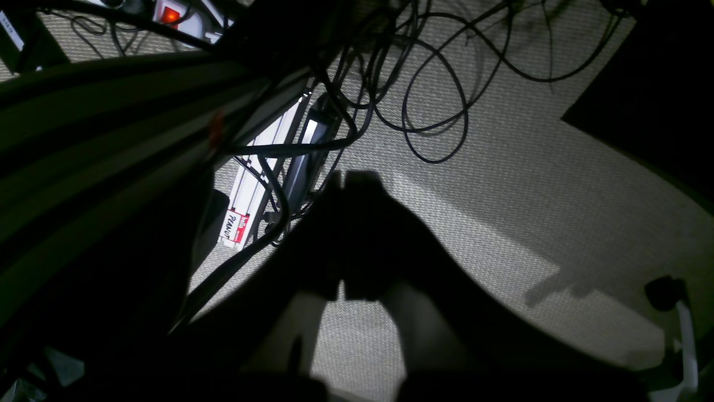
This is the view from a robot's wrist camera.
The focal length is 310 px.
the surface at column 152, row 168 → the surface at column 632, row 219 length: 838 mm
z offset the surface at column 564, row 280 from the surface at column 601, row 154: 155 mm
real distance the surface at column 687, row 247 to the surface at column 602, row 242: 190 mm
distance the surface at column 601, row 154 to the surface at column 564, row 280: 319 mm
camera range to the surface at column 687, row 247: 664 mm
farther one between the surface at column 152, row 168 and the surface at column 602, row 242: the surface at column 602, row 242
